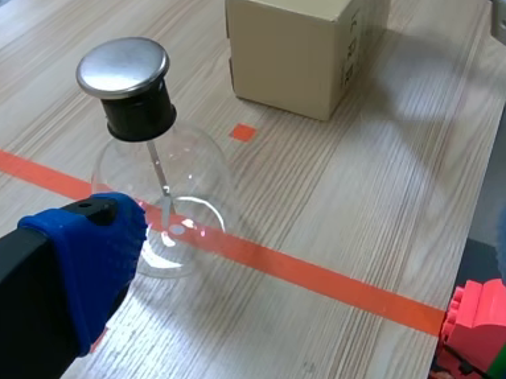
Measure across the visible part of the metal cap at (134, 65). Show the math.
Actual span ≈ 4.9 cm
Edge pixels: (77, 79), (168, 57)
Apparent span = sqrt((168 - 77)^2 + (79 - 57)^2) = 94 px
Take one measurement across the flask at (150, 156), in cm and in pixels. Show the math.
Actual span ≈ 7.6 cm
Edge pixels: (93, 188), (199, 129)
Apparent span = sqrt((199 - 93)^2 + (188 - 129)^2) = 121 px
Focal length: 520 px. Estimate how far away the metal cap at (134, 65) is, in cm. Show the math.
Distance = focal length * actual span / apparent span = 520 * 4.9 / 94 = 27.1 cm
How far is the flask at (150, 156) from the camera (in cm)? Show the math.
Distance = focal length * actual span / apparent span = 520 * 7.6 / 121 = 32.7 cm
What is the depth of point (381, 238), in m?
0.385
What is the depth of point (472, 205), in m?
0.402
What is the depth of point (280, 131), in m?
0.466
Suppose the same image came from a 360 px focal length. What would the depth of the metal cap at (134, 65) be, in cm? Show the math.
Distance = focal length * actual span / apparent span = 360 * 4.9 / 94 = 18.8 cm
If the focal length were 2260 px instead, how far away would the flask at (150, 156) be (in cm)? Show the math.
Distance = focal length * actual span / apparent span = 2260 * 7.6 / 121 = 142.0 cm
